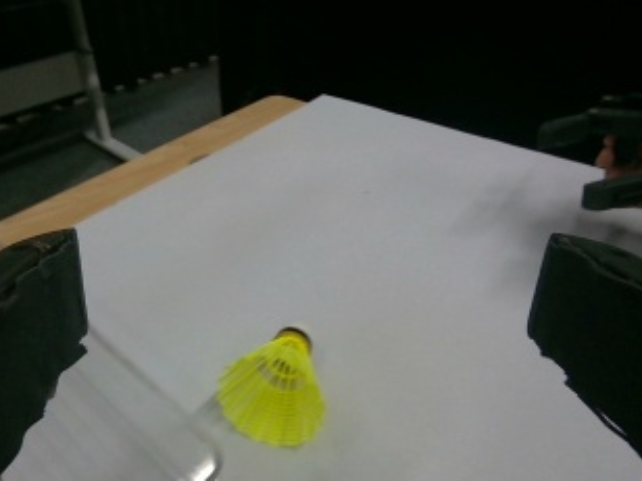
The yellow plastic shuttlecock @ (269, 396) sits 29.0 cm from the camera.
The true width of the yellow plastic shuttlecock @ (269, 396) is 6.2 cm.
